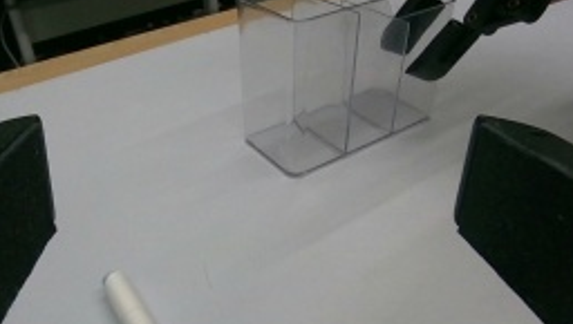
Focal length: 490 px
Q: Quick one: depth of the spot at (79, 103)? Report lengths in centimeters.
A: 39.2 centimetres.
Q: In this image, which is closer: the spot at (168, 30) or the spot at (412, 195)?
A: The spot at (412, 195).
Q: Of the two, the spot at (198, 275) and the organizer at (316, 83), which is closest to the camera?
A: The spot at (198, 275).
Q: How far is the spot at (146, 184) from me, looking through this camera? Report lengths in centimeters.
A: 30.5 centimetres.
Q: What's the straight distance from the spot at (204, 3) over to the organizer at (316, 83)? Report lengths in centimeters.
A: 185.7 centimetres.
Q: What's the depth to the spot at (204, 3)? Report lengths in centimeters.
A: 199.7 centimetres.
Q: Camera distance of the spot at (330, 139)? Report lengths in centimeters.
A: 31.8 centimetres.
